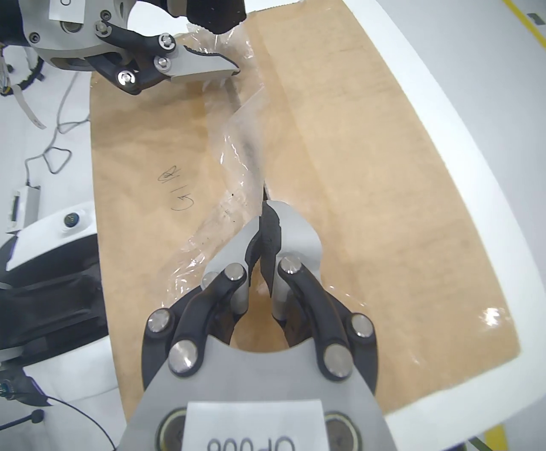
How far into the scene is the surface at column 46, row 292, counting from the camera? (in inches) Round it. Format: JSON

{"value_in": 24}

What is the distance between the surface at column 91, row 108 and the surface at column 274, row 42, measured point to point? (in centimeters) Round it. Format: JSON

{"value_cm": 16}

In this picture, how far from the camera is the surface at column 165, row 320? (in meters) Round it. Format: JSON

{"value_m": 0.07}

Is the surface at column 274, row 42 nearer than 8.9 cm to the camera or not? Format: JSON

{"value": false}

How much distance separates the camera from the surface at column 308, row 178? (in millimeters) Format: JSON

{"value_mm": 130}

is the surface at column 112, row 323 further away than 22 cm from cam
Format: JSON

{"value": false}

